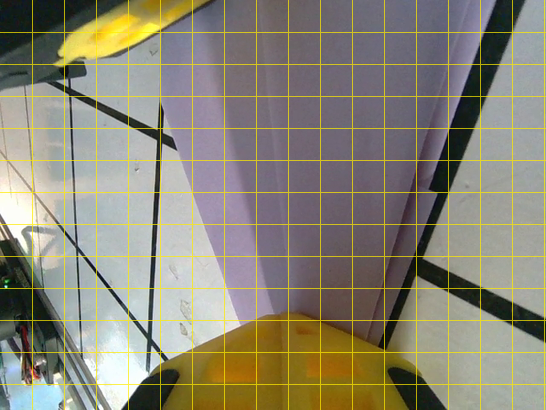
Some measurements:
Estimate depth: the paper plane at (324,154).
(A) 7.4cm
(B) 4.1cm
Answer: (A)
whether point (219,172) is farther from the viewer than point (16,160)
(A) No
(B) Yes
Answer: (A)
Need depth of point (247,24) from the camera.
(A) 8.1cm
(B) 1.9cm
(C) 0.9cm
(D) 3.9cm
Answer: (A)
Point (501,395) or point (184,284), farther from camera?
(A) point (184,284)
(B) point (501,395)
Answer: (A)
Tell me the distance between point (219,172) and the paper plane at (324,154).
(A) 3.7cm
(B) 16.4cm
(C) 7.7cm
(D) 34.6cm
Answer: (A)
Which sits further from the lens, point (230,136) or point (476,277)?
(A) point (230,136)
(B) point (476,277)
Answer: (A)
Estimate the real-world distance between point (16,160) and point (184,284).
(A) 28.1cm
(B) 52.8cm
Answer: (A)
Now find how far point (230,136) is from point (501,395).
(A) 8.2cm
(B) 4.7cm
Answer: (A)
